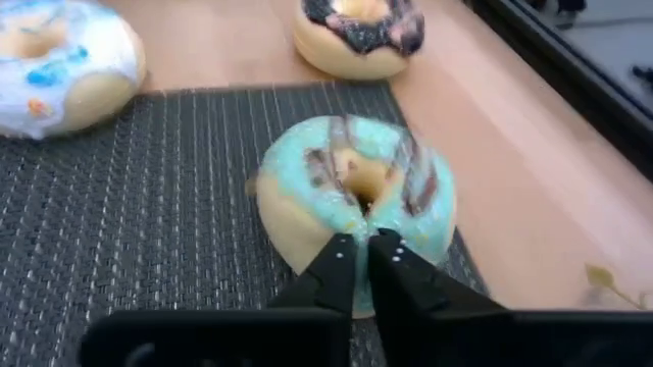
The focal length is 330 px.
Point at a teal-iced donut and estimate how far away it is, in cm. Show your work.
Location: (313, 159)
Edge pixels: (275, 141), (430, 261)
Size in pixels = sqrt((430 - 275)^2 + (261 - 141)^2) = 196 px
True size ≈ 7.3 cm
Distance = focal length * true size / size in pixels = 330 * 7.3 / 196 = 12.3 cm
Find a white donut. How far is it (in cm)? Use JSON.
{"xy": [73, 72], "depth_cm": 13.6}
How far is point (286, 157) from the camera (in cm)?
12.3
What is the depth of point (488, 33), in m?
0.240
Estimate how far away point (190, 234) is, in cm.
12.9
